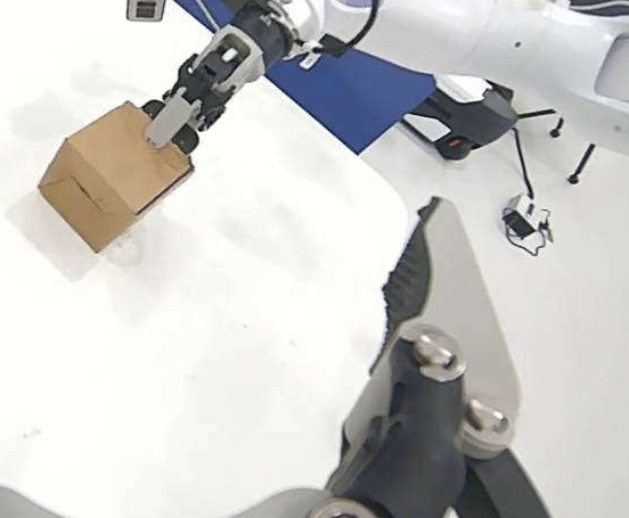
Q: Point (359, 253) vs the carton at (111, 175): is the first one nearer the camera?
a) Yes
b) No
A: b
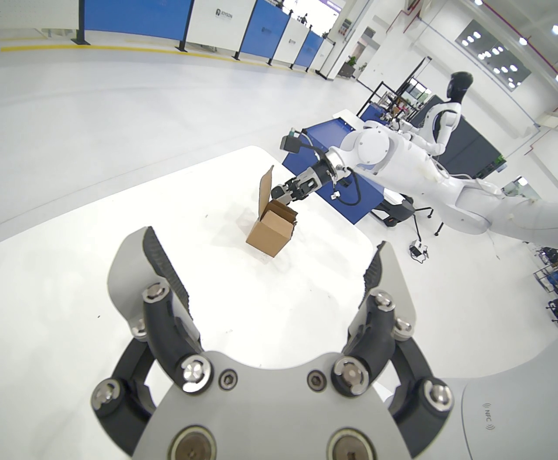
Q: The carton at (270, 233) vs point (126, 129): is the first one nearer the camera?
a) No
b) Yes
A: b
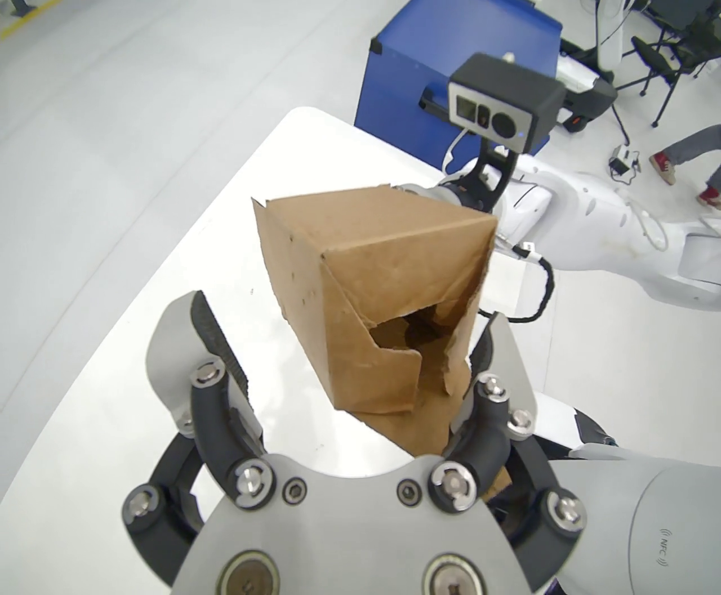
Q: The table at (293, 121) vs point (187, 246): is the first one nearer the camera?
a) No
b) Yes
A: a
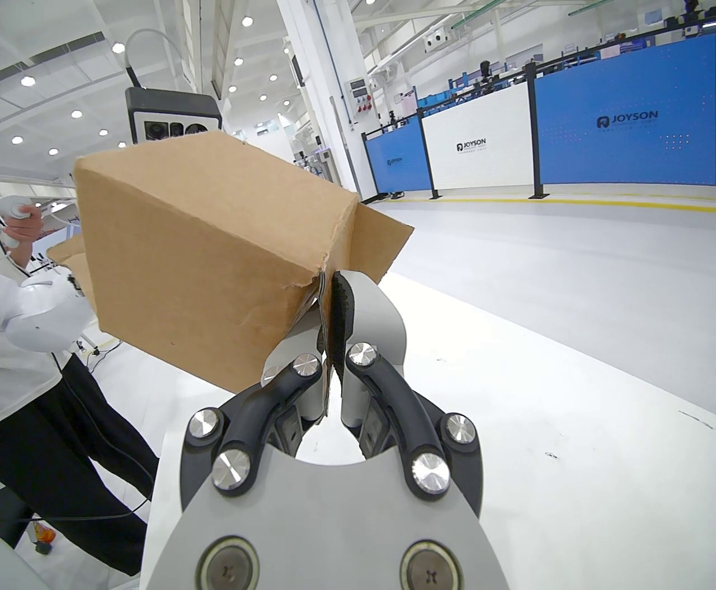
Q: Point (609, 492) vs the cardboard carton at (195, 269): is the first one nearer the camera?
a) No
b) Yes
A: a
